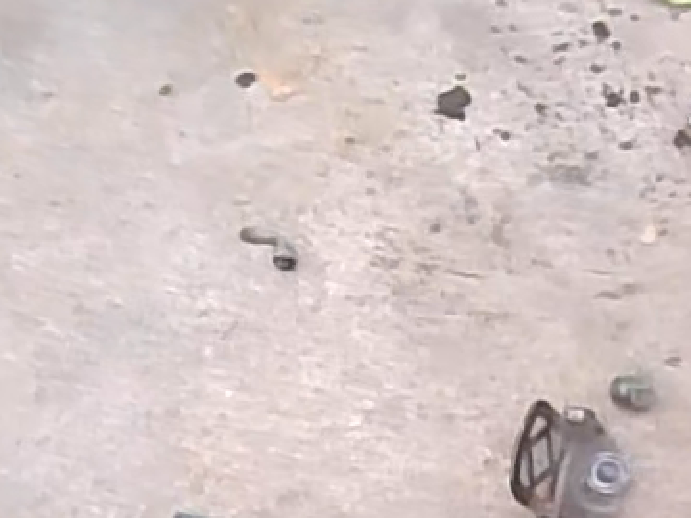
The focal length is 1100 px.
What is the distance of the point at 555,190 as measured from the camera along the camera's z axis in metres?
0.711

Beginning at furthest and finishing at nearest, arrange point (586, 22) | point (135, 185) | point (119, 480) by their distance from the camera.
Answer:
point (586, 22) → point (135, 185) → point (119, 480)

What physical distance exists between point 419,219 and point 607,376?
0.149 meters

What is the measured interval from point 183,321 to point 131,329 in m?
0.031

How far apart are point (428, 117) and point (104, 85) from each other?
0.216m

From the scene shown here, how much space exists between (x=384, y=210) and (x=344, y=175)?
3.6 cm

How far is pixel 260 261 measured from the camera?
67.3cm

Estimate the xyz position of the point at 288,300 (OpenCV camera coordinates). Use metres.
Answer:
(-0.034, 0.025, 0.660)

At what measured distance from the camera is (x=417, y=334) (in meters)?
0.655

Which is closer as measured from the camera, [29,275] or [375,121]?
[29,275]

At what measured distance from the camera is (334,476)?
0.610 meters

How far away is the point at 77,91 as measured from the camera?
0.723 meters

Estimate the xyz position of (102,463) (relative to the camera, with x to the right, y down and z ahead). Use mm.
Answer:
(-136, 115, 602)

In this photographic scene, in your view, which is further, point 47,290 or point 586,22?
point 586,22

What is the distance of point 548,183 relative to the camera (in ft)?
2.341

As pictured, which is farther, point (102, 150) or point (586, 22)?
point (586, 22)

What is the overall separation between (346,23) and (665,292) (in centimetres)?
27.8

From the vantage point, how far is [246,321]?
0.654 meters

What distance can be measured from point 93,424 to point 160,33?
283 mm

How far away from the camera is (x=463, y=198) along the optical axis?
70.4 cm

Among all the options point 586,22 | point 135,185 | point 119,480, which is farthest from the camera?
point 586,22

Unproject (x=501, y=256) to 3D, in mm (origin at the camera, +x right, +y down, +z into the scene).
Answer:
(96, -1, 685)

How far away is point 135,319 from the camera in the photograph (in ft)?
2.129
